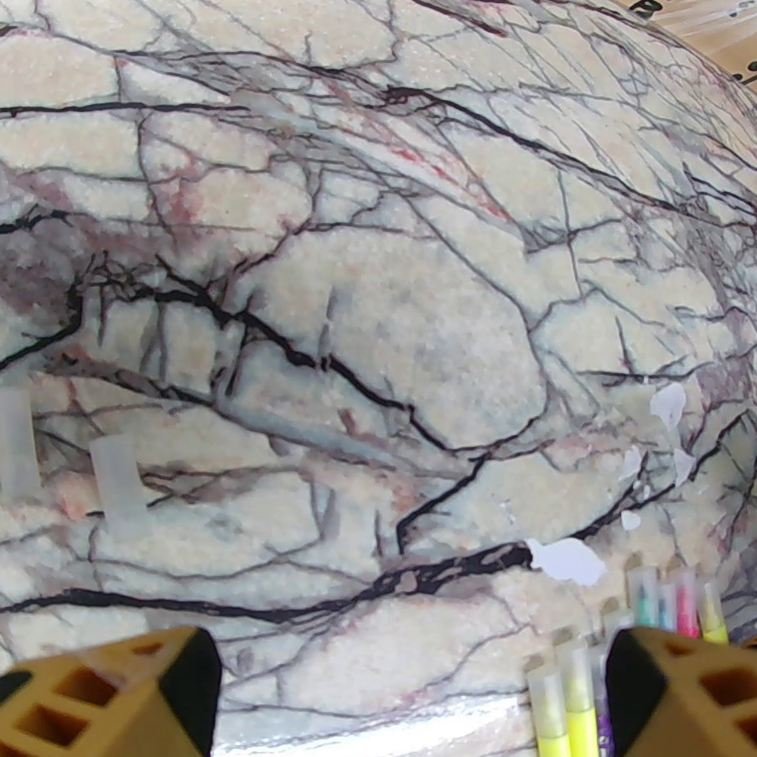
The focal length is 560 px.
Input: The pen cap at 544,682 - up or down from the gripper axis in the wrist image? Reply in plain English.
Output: Move down in the image.
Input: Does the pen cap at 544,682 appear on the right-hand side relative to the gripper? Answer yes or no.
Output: yes
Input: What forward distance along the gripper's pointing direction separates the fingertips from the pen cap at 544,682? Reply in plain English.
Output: The pen cap at 544,682: 71 mm.
